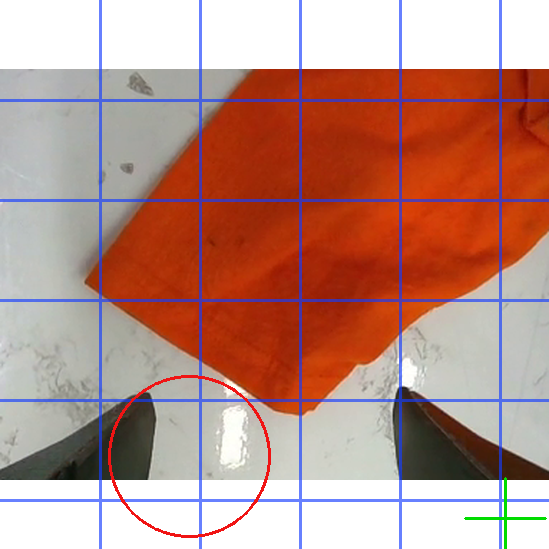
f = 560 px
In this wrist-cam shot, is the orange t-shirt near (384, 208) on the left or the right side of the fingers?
right
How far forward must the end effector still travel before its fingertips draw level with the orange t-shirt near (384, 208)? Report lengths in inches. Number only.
5.3
